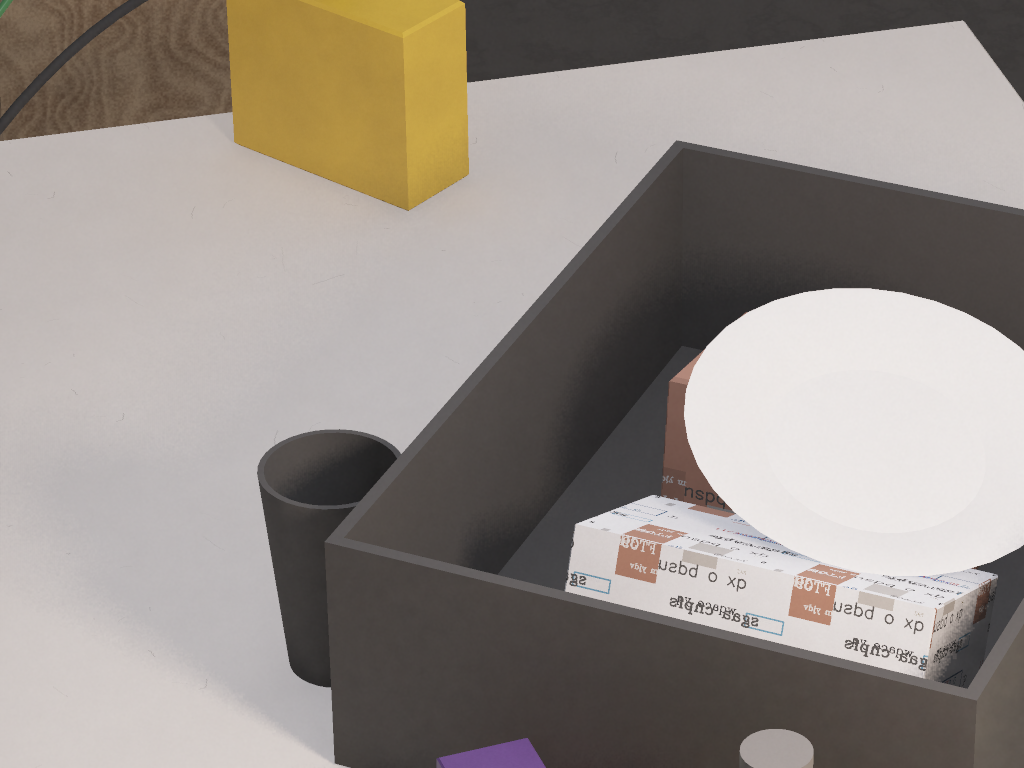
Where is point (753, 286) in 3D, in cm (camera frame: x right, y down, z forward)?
(12.4, -5.0, 221.1)

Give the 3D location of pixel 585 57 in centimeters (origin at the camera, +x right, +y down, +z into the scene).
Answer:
(6.6, -29.3, 387.7)

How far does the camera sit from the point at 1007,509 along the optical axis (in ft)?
6.443

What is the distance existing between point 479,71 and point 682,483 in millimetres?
1804

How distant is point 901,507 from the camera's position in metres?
1.969

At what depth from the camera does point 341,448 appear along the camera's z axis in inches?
78.48

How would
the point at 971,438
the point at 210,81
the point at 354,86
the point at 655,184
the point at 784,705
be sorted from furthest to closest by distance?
1. the point at 210,81
2. the point at 354,86
3. the point at 655,184
4. the point at 971,438
5. the point at 784,705

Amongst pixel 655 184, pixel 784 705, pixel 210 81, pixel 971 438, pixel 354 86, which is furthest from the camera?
pixel 210 81

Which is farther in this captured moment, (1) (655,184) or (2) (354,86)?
(2) (354,86)

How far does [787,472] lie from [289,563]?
0.759ft

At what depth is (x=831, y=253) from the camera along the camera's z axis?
7.154 ft

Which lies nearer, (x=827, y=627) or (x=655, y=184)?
(x=827, y=627)

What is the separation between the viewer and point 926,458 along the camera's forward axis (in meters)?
1.992

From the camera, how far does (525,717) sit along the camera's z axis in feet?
6.188

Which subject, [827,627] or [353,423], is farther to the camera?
[353,423]

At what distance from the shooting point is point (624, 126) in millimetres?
2463

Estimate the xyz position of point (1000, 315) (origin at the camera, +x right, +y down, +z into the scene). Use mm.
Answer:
(244, -34, 2156)

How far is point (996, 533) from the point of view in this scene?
194.9 centimetres

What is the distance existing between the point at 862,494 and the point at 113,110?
144.7 centimetres

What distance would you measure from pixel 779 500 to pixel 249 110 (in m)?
0.580

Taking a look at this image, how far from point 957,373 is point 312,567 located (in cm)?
31.9

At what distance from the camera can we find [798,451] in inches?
78.25

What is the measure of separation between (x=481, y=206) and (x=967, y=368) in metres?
0.437
